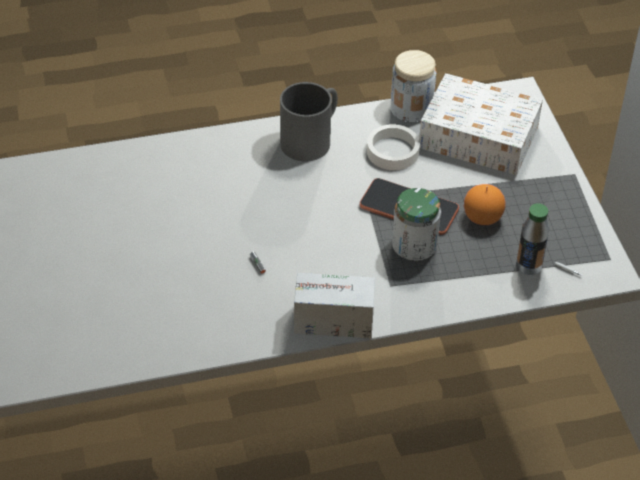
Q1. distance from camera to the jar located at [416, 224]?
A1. The depth is 241cm.

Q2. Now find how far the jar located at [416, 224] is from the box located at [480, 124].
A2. Just about 30cm.

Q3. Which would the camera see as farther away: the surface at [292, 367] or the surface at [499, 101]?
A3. The surface at [292, 367], it's more distant.

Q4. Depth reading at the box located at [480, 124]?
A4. 261cm from the camera.

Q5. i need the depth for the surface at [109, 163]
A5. 262cm.

